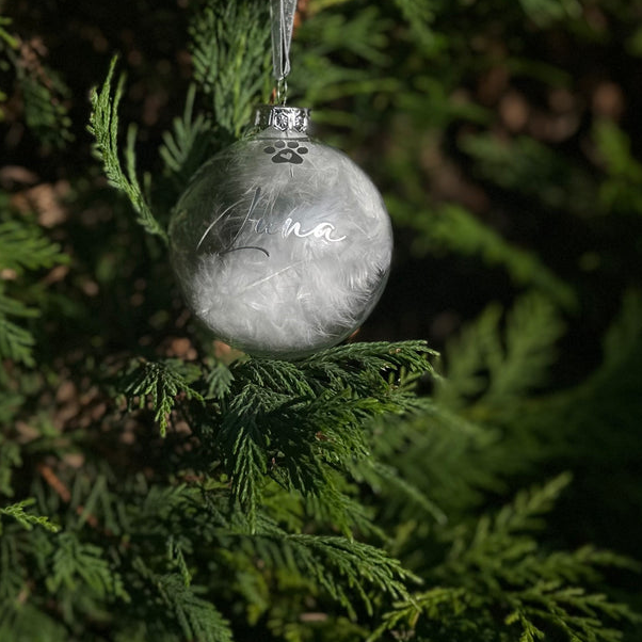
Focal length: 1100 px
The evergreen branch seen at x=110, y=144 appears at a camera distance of 15.4 inches.
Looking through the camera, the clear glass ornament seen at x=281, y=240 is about 14.1 inches away.
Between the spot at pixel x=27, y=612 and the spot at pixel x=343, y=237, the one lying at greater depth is the spot at pixel x=27, y=612.
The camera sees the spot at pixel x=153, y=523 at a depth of 18.2 inches.
